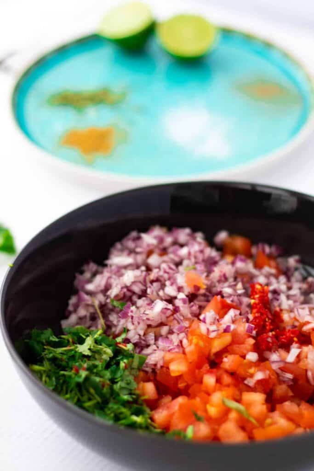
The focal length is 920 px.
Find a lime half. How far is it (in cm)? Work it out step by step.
Position in the image: (187, 36)
Edge pixels: (157, 33), (216, 38)
Span in the image = sqrt((216 - 157)^2 + (38 - 33)^2) = 59 px
Physical span: about 4.8 cm
Depth = focal length * physical span / span in the image = 920 * 4.8 / 59 = 74.8 cm
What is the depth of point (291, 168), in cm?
61.9
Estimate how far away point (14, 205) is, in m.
0.587
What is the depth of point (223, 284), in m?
0.478
